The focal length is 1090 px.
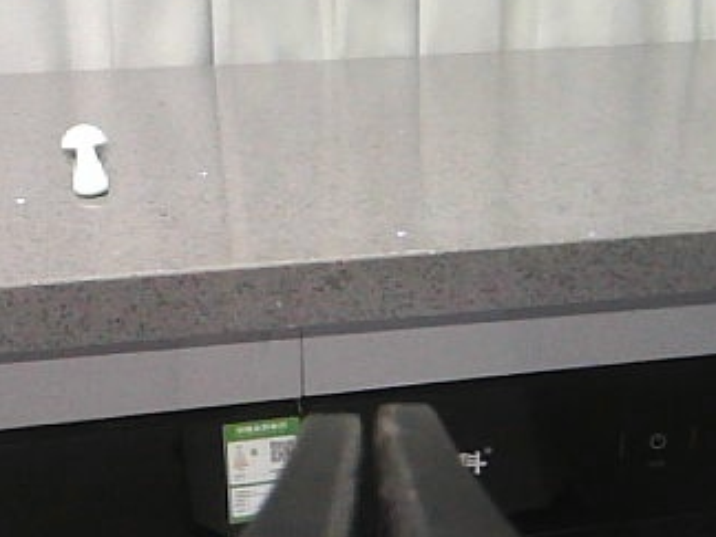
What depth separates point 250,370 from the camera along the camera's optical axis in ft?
2.037

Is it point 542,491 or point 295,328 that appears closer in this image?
point 295,328

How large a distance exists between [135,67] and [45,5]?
0.365ft

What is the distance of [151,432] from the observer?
62.5cm

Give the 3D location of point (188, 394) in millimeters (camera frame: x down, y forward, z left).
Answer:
(70, 619, 94)

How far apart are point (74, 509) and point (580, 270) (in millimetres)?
316

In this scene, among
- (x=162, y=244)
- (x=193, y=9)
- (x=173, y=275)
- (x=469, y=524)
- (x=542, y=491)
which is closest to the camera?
(x=469, y=524)

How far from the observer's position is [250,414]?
63.3cm

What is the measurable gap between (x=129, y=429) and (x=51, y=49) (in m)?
0.652

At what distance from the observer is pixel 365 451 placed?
11.0 cm

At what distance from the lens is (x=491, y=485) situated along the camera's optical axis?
67.9 cm

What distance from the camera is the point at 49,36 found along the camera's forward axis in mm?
1148

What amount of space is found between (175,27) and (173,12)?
16 mm

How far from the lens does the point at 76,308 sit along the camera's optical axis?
580mm

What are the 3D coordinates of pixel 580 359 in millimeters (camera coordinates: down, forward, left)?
(54, 657, -132)

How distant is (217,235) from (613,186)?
261 millimetres

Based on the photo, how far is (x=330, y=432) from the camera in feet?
0.366

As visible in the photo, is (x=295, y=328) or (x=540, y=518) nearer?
(x=295, y=328)

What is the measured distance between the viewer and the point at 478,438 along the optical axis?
2.184ft

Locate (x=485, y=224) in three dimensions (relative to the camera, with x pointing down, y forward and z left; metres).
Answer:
(-0.026, 0.646, -0.075)

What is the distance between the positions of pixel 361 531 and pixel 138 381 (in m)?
0.517

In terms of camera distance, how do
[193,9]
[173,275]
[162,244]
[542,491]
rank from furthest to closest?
[193,9] → [542,491] → [162,244] → [173,275]
